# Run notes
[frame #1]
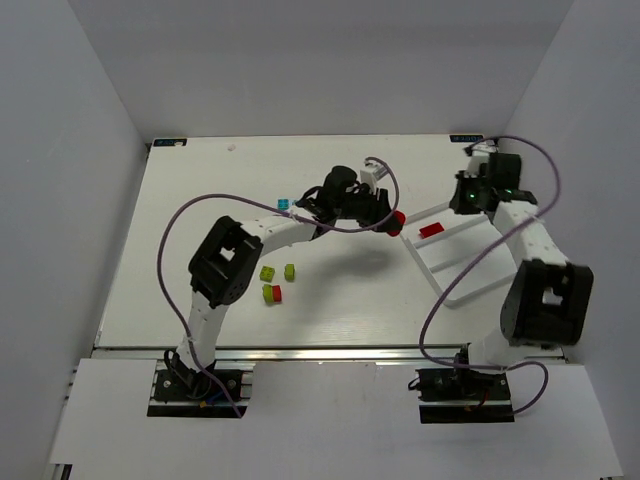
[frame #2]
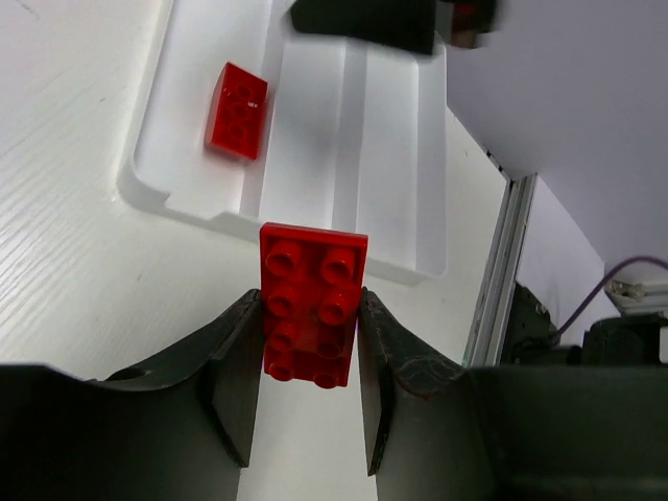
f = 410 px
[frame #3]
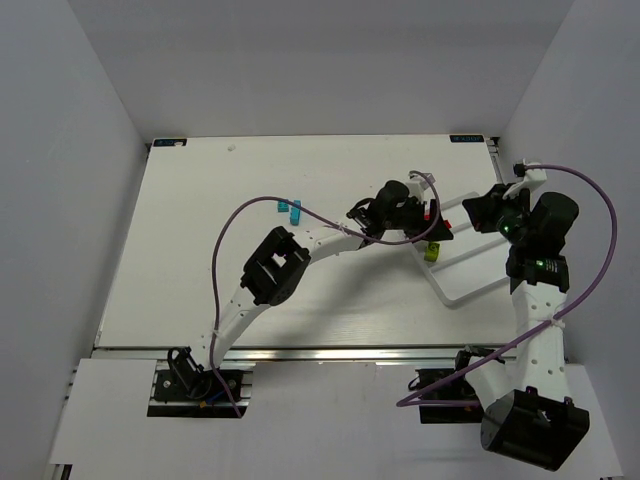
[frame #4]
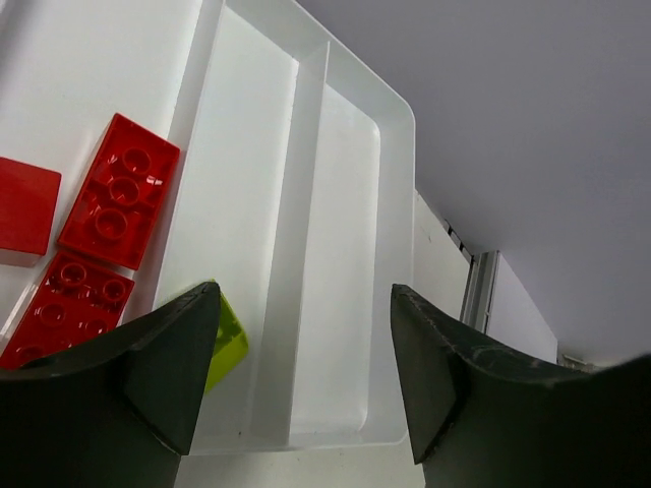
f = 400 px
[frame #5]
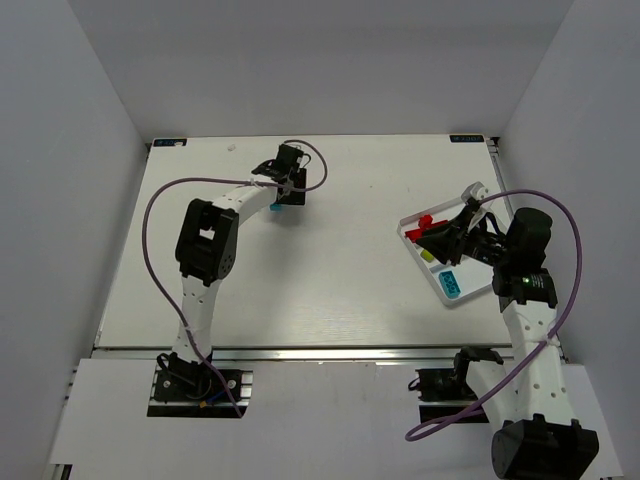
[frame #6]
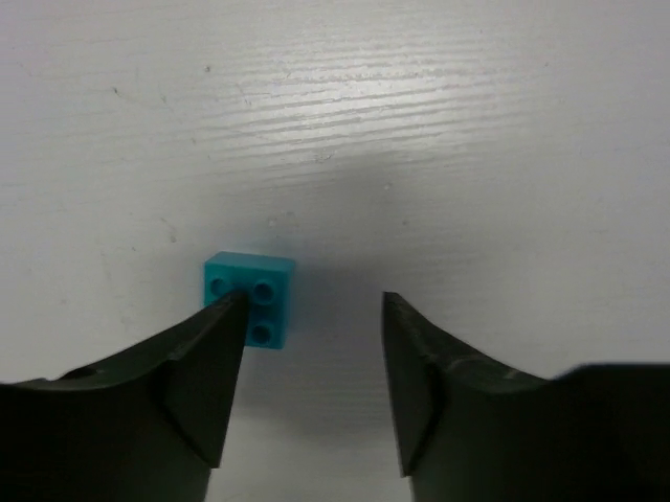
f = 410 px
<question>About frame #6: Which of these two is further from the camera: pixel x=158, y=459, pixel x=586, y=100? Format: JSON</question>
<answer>{"estimate": "pixel x=586, y=100"}</answer>
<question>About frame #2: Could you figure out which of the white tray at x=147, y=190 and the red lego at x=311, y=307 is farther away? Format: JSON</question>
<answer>{"estimate": "white tray"}</answer>
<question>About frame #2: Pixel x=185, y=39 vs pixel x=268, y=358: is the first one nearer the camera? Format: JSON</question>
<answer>{"estimate": false}</answer>
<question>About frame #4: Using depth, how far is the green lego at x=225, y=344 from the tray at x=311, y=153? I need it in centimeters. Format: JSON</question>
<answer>{"estimate_cm": 13.2}</answer>
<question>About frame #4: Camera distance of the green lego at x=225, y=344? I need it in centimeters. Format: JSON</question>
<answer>{"estimate_cm": 19.4}</answer>
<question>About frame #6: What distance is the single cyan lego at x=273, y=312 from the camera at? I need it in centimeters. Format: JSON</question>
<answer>{"estimate_cm": 14.9}</answer>
